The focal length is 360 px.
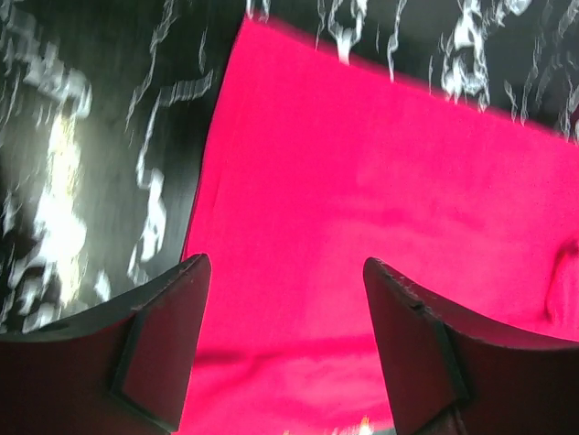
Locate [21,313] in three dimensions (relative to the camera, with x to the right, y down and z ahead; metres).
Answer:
(-0.164, 0.059, 0.216)

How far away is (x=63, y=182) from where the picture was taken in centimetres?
20.0

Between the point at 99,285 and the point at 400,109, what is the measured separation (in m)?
0.237

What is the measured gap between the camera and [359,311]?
311 millimetres

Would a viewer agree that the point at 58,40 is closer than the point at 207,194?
Yes

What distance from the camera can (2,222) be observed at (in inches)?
7.73

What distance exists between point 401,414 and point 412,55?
23.0 centimetres

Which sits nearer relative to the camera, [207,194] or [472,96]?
[207,194]

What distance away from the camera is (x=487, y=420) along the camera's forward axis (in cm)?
6.4

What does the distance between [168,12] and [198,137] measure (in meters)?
0.068

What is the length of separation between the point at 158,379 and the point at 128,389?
0.018m

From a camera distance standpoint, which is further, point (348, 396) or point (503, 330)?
point (348, 396)

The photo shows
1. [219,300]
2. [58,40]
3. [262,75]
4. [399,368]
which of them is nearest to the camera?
[399,368]

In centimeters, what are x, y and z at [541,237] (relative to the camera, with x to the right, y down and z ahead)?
(26.1, 2.1, 36.4)

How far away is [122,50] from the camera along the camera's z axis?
0.620ft

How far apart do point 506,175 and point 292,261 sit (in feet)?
0.692

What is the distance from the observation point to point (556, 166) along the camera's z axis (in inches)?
13.23

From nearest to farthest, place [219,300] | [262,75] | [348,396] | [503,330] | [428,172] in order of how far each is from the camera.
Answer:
1. [503,330]
2. [262,75]
3. [219,300]
4. [428,172]
5. [348,396]

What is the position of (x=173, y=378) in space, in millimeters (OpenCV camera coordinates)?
(-34, 47, 104)

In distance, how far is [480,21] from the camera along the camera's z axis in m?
0.257

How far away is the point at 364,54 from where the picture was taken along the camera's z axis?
235mm

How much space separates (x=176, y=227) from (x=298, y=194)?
0.281 feet

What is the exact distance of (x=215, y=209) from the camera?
0.236 metres
